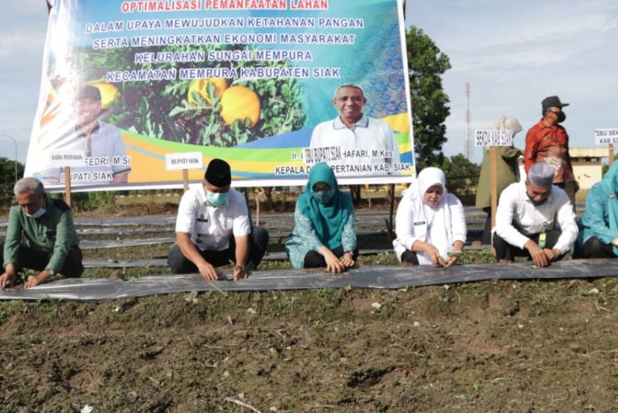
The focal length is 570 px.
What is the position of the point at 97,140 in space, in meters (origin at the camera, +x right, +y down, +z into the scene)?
(-2.53, -0.80, 6.94)

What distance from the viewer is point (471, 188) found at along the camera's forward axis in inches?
865

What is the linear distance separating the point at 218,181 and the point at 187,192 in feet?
1.31

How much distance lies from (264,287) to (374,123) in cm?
372

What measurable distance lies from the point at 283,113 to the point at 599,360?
497 centimetres

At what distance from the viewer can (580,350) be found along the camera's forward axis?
286 cm

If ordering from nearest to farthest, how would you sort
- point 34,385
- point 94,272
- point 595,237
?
point 34,385, point 595,237, point 94,272

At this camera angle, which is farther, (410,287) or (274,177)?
(274,177)

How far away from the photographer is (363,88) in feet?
23.0

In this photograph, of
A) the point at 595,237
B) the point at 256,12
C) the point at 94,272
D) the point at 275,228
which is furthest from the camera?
the point at 275,228

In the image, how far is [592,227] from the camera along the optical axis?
4323 millimetres

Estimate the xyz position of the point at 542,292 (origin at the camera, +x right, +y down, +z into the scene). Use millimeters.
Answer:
(1503, 554, 3662)

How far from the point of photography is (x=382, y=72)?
7060 mm

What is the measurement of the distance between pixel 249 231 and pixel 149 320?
1014 millimetres

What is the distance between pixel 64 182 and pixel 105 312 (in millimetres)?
3791

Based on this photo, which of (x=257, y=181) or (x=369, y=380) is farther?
(x=257, y=181)

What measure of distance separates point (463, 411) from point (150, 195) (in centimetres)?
1937

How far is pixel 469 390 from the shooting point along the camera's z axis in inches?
96.5

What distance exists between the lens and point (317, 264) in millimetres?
4309

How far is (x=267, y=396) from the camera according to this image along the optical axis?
2.47 m

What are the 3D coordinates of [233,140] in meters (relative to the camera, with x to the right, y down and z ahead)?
(-0.91, -0.80, 7.01)

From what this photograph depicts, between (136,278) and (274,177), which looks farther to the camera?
(274,177)

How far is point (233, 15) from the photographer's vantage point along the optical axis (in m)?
7.19
